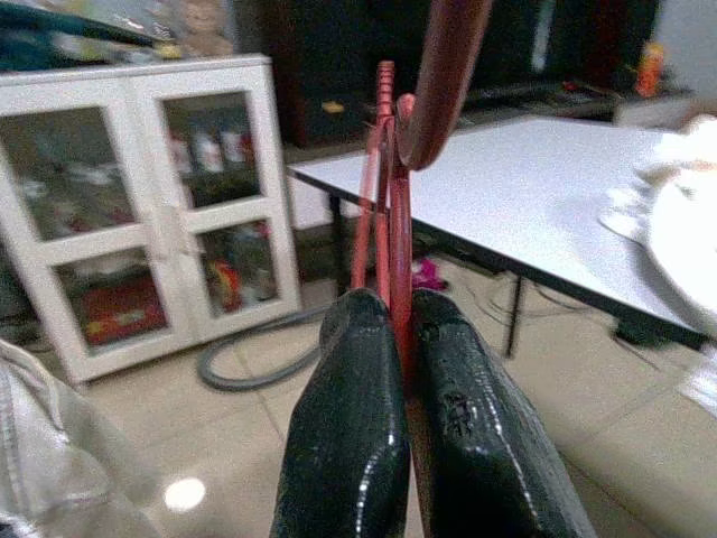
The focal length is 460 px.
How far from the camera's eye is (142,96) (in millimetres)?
1049

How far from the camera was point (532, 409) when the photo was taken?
6.5cm

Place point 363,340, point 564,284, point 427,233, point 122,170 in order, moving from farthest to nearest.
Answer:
point 122,170, point 427,233, point 564,284, point 363,340

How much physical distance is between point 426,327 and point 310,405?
2.4 cm

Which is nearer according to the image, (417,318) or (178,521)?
(417,318)

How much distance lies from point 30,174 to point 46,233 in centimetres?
14.3

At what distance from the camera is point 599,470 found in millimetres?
918

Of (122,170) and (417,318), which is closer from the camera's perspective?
(417,318)

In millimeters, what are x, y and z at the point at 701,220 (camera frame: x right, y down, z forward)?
(314, -37, 411)

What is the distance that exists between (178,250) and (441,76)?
1247 millimetres

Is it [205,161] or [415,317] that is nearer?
[415,317]

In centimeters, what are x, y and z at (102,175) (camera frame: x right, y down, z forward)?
(-61.5, -20.7, 109.3)

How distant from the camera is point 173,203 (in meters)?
1.162

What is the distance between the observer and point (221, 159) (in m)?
1.201

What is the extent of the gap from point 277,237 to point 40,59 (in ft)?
2.201

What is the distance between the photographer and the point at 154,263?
3.925ft

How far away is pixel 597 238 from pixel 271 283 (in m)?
1.042

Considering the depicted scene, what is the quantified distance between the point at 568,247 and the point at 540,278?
70mm

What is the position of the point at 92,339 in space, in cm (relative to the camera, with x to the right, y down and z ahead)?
(-71.9, 21.2, 122.8)

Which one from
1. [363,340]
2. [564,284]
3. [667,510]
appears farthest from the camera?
[667,510]

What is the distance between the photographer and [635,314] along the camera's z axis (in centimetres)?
36.4

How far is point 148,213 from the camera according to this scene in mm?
1146

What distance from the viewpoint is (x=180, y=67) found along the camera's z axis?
105.9cm
